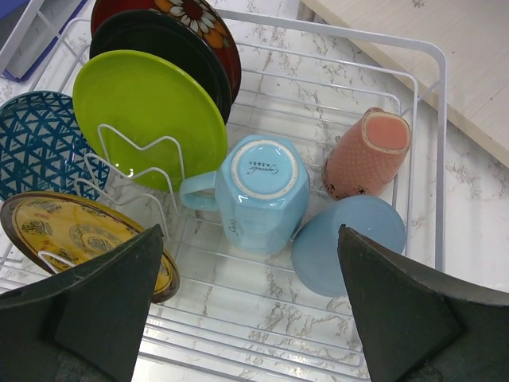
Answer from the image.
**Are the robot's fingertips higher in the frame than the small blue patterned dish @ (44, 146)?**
no

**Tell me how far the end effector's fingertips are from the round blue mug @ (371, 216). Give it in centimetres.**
10.4 centimeters

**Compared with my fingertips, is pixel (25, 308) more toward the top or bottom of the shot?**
bottom

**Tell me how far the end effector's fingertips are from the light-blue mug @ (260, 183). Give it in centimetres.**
7.4 centimeters

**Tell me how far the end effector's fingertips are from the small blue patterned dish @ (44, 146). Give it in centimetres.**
24.0 centimeters

